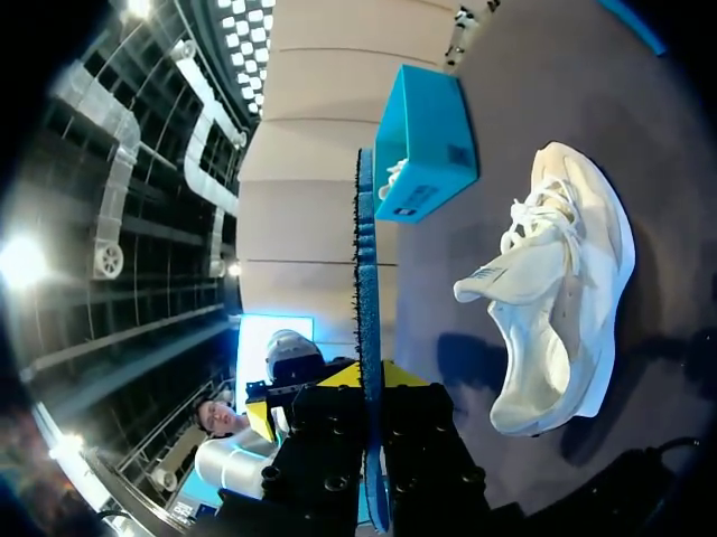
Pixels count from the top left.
Input: Which one's nearer, pixel x=527, y=208 or pixel x=496, y=235?
a) pixel x=527, y=208
b) pixel x=496, y=235
Output: a
Input: Which one's nearer, pixel x=299, y=278 or pixel x=566, y=283?
a) pixel x=299, y=278
b) pixel x=566, y=283
Output: b
Input: Which one's nearer, pixel x=328, y=254 or pixel x=191, y=171?
a) pixel x=191, y=171
b) pixel x=328, y=254
Output: b
Input: what depth is pixel x=292, y=130 at
a) 3.6 m
b) 13.9 m
c) 1.8 m
d) 7.0 m
Output: c
Input: need distance pixel x=566, y=283 to pixel x=299, y=278
a) 5.2 m
b) 2.0 m
c) 3.2 m
d) 1.2 m
Output: b
